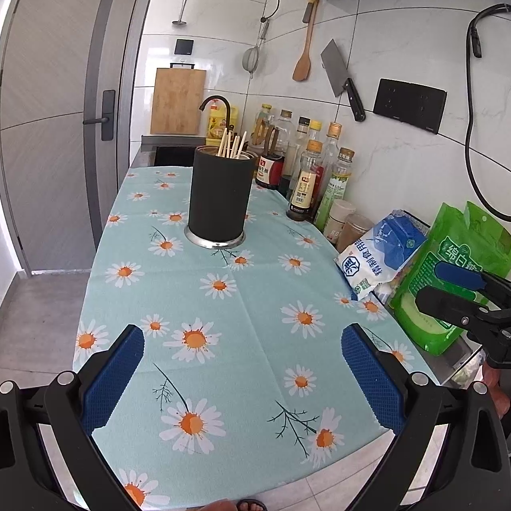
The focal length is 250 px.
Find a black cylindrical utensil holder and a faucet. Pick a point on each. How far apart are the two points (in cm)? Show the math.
Black cylindrical utensil holder: at (221, 198), depth: about 39.7 cm
Faucet: at (228, 116), depth: about 104.1 cm
Gap in the image plane: about 58.1 cm
Depth gap = 104.1 - 39.7 = 64.4 cm
Distance = sqrt(gap in the image plane^2 + depth gap^2) = sqrt(58.1^2 + 64.4^2) = 86.7 cm
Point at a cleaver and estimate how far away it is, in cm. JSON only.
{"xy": [344, 80], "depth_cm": 46.7}
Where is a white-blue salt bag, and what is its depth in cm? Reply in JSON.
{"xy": [379, 255], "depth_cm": 39.9}
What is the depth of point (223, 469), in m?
0.162
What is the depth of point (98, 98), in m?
0.911
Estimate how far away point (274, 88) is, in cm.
84.4
